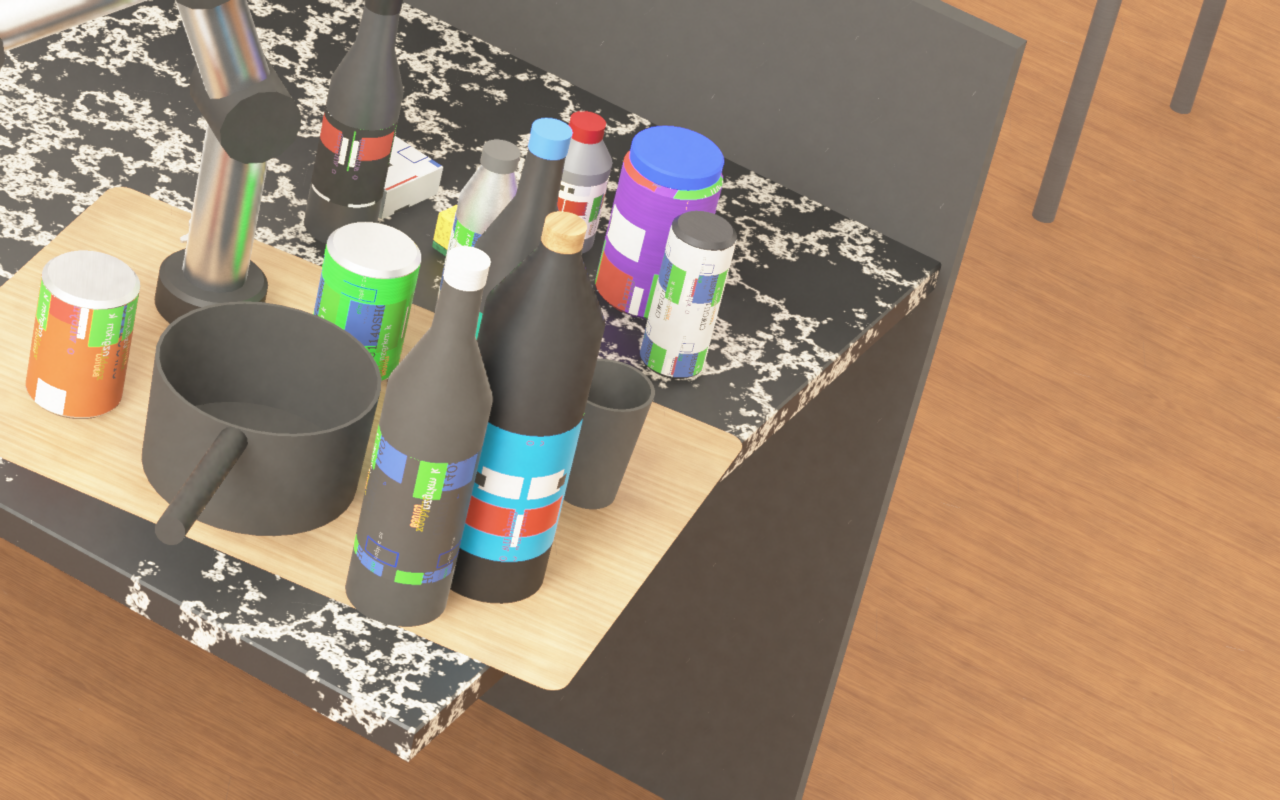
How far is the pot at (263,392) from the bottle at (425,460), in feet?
1.0 ft
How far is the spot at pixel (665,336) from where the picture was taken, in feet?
11.2 ft
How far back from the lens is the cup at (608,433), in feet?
10.6 ft
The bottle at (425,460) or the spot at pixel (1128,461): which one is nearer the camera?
the bottle at (425,460)
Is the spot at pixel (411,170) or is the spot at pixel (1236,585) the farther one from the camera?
the spot at pixel (1236,585)
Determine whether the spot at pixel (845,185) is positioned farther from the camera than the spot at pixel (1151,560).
nope
